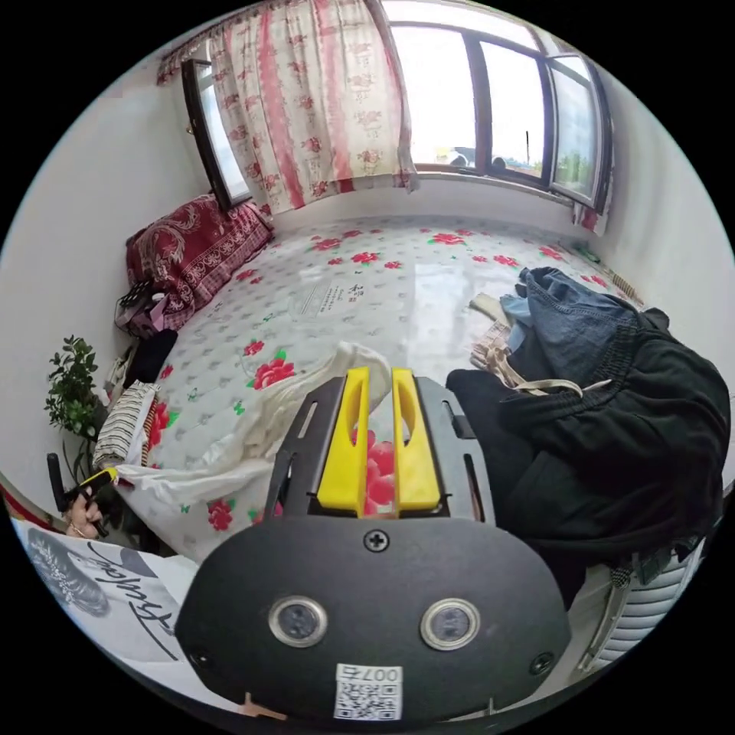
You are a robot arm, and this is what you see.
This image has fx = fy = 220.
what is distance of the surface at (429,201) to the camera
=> The camera is 1320 mm from the surface at (429,201).
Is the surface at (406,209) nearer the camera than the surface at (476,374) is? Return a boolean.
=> False
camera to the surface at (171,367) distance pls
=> It's 777 mm away.
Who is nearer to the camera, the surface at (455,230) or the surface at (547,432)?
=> It looks like the surface at (547,432) is nearer.
